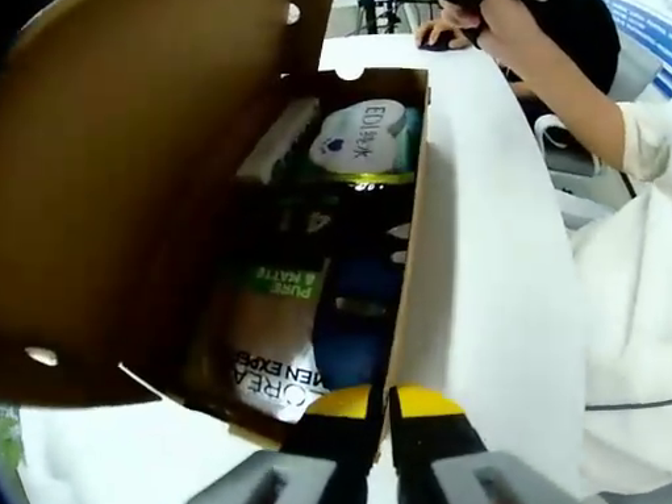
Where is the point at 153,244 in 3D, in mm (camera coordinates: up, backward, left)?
(6, -146, 116)

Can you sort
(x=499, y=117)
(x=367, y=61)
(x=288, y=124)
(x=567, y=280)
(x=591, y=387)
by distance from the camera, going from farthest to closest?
(x=367, y=61) > (x=499, y=117) > (x=288, y=124) > (x=567, y=280) > (x=591, y=387)

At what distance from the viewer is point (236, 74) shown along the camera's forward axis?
17.9 centimetres

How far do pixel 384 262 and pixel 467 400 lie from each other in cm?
11.3

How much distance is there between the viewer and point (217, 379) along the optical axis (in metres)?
0.137

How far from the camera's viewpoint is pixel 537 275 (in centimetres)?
18.1

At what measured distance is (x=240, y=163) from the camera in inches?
8.46

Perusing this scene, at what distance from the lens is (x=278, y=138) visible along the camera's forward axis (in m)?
0.223

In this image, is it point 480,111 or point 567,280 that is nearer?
point 567,280

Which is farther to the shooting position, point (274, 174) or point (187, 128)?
point (274, 174)

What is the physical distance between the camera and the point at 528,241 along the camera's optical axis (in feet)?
0.648

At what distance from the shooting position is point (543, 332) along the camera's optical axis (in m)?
0.158

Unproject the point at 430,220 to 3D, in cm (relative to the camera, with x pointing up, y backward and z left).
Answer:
(2.8, -22.9, -8.2)

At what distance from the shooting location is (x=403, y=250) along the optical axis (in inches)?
5.90

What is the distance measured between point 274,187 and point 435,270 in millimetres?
140

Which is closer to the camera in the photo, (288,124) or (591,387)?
(591,387)

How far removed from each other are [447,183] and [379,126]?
91mm

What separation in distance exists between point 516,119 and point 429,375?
1.114 ft

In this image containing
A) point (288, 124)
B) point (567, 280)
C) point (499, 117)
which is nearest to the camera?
point (567, 280)

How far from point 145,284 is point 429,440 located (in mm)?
168

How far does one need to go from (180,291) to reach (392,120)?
207 millimetres

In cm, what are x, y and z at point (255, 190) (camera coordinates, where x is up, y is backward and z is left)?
(4.8, -20.9, 6.4)

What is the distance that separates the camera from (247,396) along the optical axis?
128 mm
